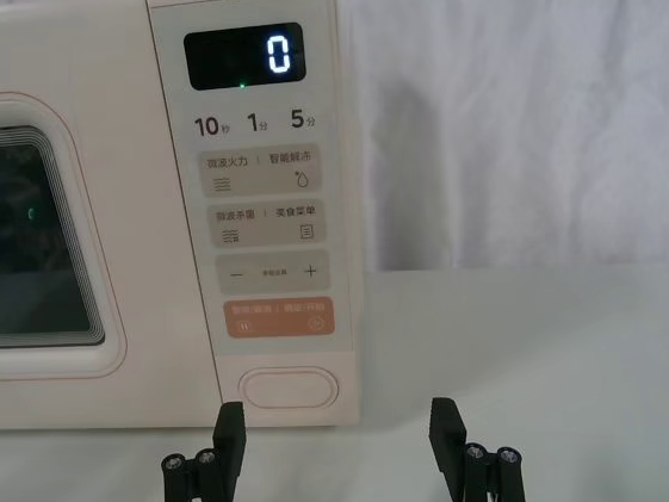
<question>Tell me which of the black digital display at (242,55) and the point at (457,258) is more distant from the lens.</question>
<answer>That would be the point at (457,258).</answer>
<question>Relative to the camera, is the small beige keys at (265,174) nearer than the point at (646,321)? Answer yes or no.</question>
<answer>yes</answer>
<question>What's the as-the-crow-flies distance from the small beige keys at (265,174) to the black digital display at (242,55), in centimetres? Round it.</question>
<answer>I'd say 5cm.</answer>
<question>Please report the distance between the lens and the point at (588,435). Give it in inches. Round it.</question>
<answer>Its depth is about 11in.</answer>
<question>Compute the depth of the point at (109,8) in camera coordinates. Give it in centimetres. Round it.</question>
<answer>The depth is 20cm.</answer>
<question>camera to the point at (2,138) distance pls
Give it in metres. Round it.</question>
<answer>Approximately 0.22m.</answer>
